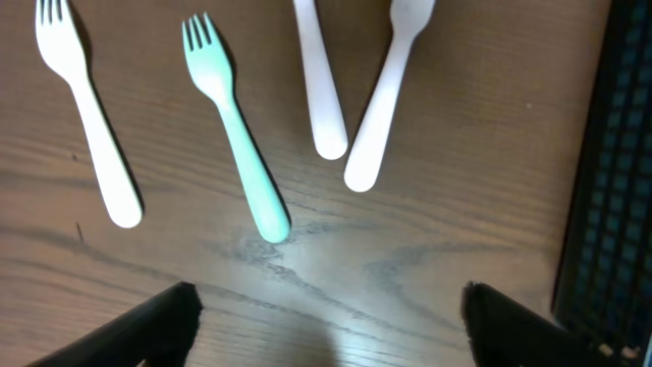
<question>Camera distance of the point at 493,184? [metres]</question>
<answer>0.23 m</answer>
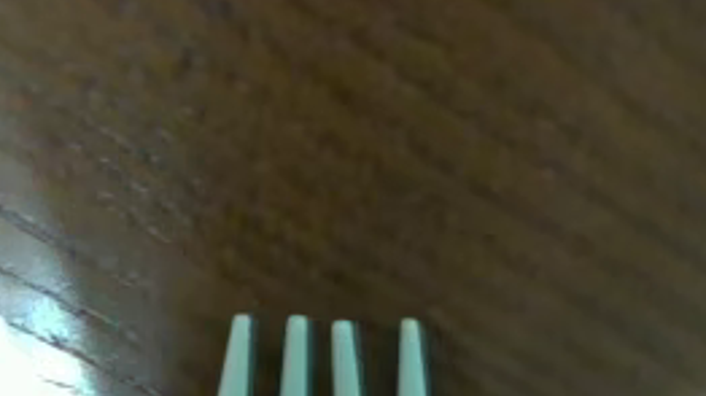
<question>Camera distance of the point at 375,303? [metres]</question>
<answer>0.08 m</answer>
